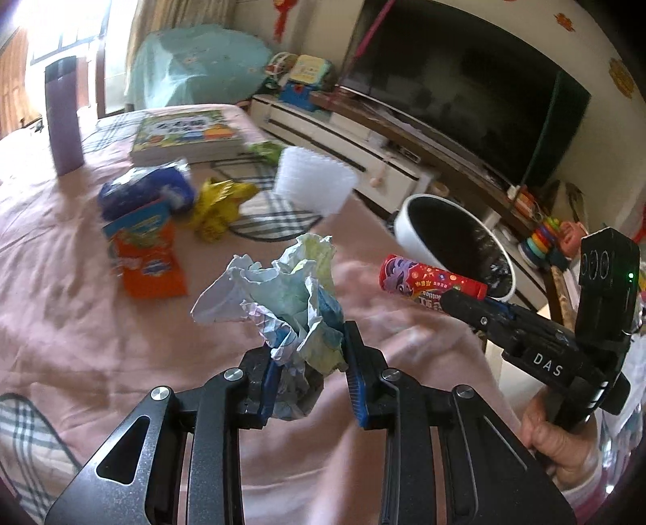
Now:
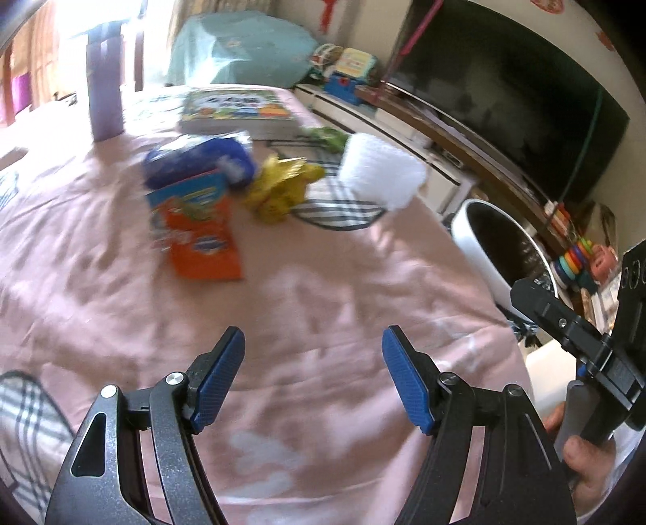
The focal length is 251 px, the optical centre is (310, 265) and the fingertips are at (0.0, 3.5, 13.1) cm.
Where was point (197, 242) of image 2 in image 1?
[146, 266]
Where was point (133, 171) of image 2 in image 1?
[92, 204]
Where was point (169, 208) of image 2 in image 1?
[120, 239]
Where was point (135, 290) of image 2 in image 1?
[99, 313]
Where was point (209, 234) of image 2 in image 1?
[156, 258]
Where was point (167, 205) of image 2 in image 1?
[118, 236]
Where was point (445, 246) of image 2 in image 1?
[382, 246]
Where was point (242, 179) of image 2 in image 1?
[183, 204]
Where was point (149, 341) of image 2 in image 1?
[113, 355]
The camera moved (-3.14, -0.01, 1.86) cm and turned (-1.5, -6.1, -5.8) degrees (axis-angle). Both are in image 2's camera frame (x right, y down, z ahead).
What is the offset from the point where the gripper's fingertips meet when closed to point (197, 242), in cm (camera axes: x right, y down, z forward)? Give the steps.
Match in image 1: (146, 266)
Lens distortion: too large to triangulate
Depth ≈ 15.7 cm
Right of the camera ≈ -7.6 cm
Down from the camera ≈ -1.6 cm
From the fingertips = (right, down, depth) - fingertips = (-7.6, -1.6, 15.7) - (0.0, 3.5, 13.1) = (-7.6, -5.1, 2.6) cm
Between the fingers? no
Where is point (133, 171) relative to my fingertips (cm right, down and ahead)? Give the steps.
Match in image 1: (92, 204)
Lens distortion: too large to triangulate
Depth ≈ 19.9 cm
Right of the camera ≈ -18.5 cm
Down from the camera ≈ -9.9 cm
From the fingertips = (right, down, depth) - fingertips = (-18.5, -9.9, 19.9) - (0.0, 3.5, 13.1) = (-18.5, -13.4, 6.8) cm
Between the fingers? no
